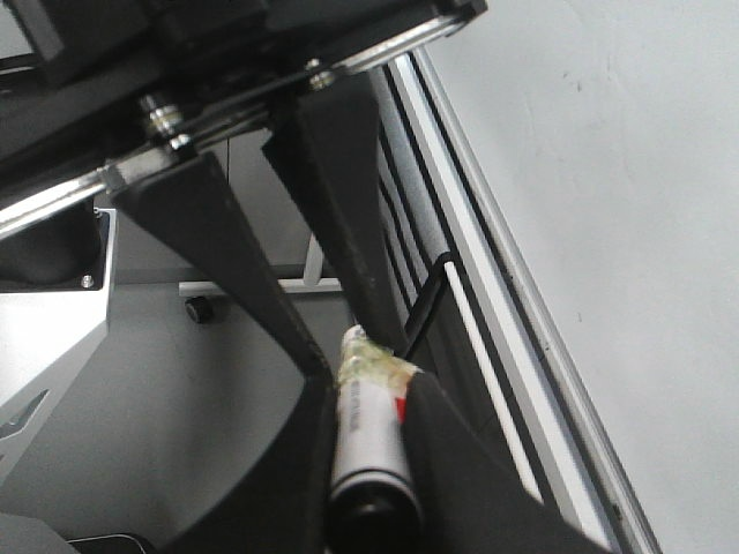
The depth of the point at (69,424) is 41 inches.
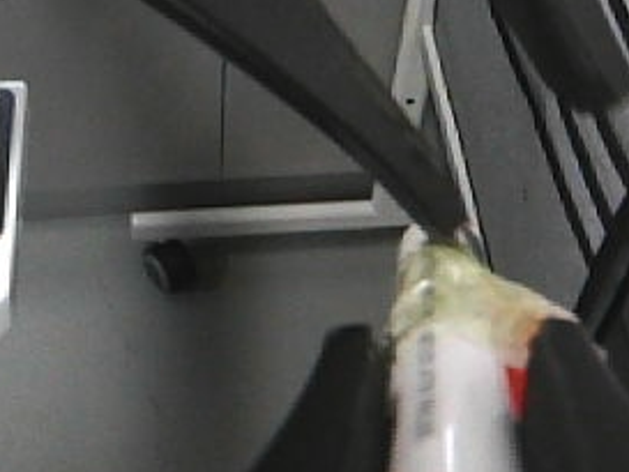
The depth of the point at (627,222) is 23 inches.
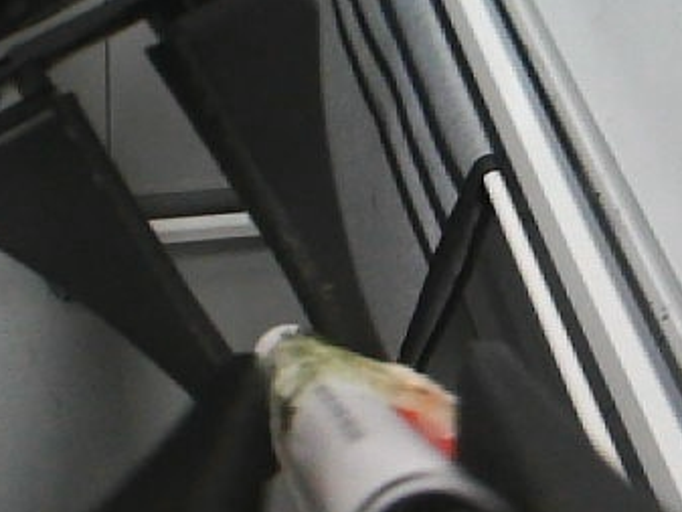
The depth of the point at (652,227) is 15 inches.
